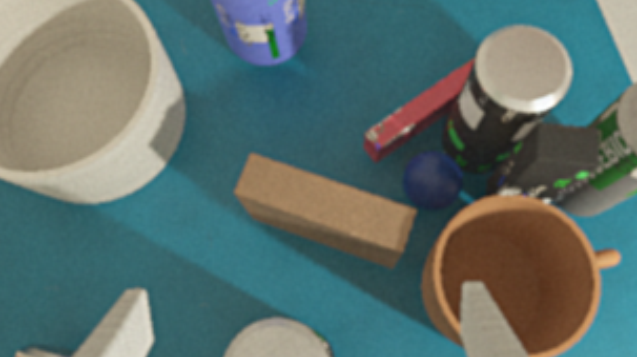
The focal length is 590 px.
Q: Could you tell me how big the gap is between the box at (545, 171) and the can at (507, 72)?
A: roughly 5 mm
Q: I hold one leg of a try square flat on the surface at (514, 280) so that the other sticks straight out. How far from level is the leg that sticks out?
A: roughly 90°
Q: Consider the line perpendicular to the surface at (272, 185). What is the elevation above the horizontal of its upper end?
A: roughly 90°
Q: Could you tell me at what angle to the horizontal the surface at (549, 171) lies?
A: roughly 89°
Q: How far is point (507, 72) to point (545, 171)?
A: roughly 61 mm
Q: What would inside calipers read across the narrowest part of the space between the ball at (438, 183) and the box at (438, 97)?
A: roughly 18 mm
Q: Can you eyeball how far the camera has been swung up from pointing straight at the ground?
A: roughly 16°
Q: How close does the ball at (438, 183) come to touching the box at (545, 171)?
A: roughly 22 mm
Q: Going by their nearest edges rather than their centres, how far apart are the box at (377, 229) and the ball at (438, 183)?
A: roughly 18 mm
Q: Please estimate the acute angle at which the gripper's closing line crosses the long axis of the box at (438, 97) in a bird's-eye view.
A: roughly 35°
